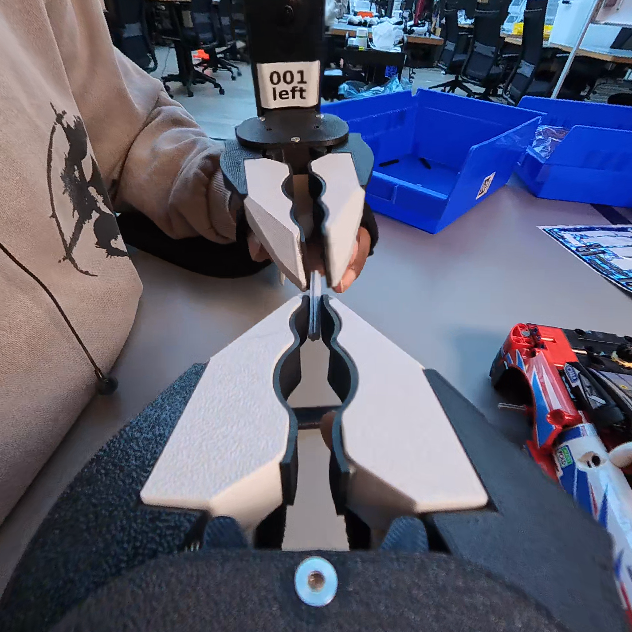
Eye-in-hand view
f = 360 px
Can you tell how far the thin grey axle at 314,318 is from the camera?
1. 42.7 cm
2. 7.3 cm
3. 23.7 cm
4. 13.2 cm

4.

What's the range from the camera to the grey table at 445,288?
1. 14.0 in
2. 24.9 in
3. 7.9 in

1.

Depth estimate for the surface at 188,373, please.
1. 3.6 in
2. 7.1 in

1.

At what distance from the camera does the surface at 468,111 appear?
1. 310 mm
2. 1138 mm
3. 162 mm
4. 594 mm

4.

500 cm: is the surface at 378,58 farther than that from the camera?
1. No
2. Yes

1.

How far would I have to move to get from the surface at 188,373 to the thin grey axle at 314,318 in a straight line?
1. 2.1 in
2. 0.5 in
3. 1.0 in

1.

